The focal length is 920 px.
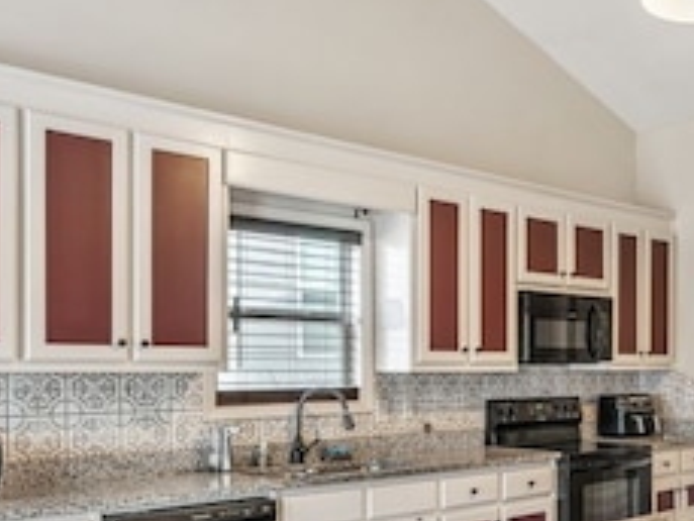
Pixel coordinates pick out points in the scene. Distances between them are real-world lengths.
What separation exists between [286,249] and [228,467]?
1.06 m

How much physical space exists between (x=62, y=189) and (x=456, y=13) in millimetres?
2513

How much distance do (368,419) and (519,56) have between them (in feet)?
7.67

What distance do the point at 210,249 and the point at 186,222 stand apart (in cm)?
14

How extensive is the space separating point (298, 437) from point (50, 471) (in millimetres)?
1025

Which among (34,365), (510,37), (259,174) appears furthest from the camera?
(510,37)

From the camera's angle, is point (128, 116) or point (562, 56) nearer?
point (128, 116)

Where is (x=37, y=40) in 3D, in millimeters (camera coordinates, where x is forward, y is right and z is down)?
(3886, -1066, -768)

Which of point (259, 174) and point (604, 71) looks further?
point (604, 71)

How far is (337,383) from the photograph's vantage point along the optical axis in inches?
179

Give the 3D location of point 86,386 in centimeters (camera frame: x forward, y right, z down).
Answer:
(383, -96, 50)

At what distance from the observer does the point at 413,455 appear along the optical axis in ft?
15.2

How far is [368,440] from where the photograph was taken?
15.0 ft

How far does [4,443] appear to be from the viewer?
11.9 feet

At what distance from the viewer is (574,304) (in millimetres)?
5080

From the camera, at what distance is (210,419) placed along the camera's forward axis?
412 cm

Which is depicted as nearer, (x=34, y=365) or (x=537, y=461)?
(x=34, y=365)

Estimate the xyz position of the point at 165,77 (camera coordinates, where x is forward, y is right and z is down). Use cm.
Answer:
(417, -68, -72)

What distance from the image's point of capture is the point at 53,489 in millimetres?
3601

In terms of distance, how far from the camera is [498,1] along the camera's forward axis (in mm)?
5347

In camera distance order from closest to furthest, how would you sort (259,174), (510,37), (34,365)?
(34,365) < (259,174) < (510,37)

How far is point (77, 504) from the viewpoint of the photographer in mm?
3216

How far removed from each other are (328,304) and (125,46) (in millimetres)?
1368
